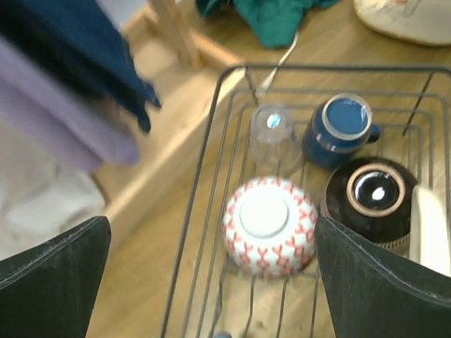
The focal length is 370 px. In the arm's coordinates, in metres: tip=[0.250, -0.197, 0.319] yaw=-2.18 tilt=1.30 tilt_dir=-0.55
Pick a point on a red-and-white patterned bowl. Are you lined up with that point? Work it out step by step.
Red-and-white patterned bowl: at (271, 217)
Where the gripper would land if lowered vertically: (279, 300)
Offset right in the image ≈ 0.004 m
Offset up in the image ≈ 0.075 m
Image right, in the arm's axes = (cos(yaw), sin(yaw)) = (cos(-2.18), sin(-2.18)) = (-0.572, -0.820)
Image up, in the arm's axes = (-sin(yaw), cos(yaw)) = (0.820, -0.572)
Move = offset right × image right + offset up × image up = 0.004 × (-0.572, -0.820) + 0.075 × (0.820, -0.572) = (0.059, -0.046) m
New position = tip + move = (0.250, -0.197) + (0.059, -0.046) = (0.309, -0.243) m
Distance to move = √(0.059² + (-0.046)²) = 0.075 m
Lined up (within 0.02 m)? 0.075 ≥ 0.02, so no
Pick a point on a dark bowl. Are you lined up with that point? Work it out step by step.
Dark bowl: at (366, 194)
Where the gripper would land if lowered vertically: (279, 300)
Offset right in the image ≈ 0.099 m
Offset up in the image ≈ 0.087 m
Image right, in the arm's axes = (cos(yaw), sin(yaw)) = (cos(-2.18), sin(-2.18)) = (-0.572, -0.820)
Image up, in the arm's axes = (-sin(yaw), cos(yaw)) = (0.820, -0.572)
Move = offset right × image right + offset up × image up = 0.099 × (-0.572, -0.820) + 0.087 × (0.820, -0.572) = (0.015, -0.131) m
New position = tip + move = (0.250, -0.197) + (0.015, -0.131) = (0.265, -0.328) m
Distance to move = √(0.015² + (-0.131)²) = 0.132 m
Lined up (within 0.02 m)? 0.132 ≥ 0.02, so no
